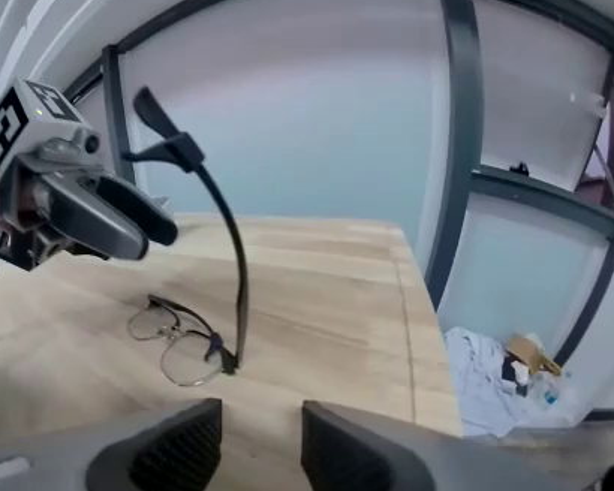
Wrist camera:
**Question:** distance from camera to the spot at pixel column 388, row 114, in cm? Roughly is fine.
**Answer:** 87 centimeters

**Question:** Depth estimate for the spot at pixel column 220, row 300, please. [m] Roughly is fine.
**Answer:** 0.23 meters

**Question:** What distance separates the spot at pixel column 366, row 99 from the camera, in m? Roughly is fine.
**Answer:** 0.87 meters

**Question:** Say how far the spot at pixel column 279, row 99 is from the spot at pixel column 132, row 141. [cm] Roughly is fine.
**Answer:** 98 centimeters

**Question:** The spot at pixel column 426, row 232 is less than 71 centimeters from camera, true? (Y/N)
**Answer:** N

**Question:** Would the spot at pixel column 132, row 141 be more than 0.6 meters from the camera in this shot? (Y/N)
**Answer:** Y

